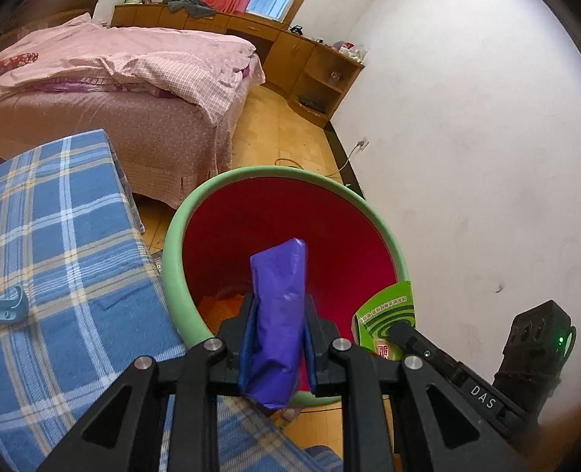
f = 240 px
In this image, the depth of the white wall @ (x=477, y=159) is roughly 672 mm.
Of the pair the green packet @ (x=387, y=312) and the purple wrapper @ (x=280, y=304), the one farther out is the green packet.
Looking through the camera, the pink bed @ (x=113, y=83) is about 431 mm away.
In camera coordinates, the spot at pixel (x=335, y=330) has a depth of 91 mm.
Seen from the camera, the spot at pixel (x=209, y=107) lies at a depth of 542 mm.
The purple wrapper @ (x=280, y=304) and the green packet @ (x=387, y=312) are 119 mm apart.
